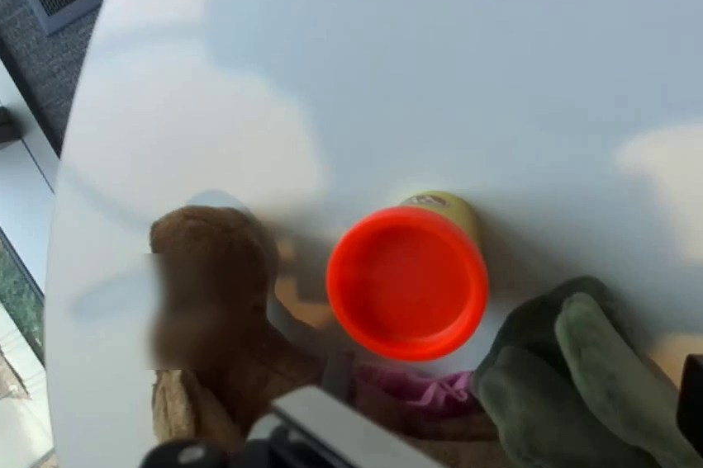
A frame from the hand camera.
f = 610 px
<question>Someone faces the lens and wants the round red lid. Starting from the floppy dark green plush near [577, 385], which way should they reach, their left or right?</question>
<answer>Right</answer>
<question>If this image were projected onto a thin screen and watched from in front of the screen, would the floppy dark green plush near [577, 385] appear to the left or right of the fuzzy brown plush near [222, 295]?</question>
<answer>Right</answer>
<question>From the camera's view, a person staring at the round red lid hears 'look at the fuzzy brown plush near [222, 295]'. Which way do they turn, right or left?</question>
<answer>Left</answer>
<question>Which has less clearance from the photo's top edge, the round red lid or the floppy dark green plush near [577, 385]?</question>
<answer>The round red lid</answer>
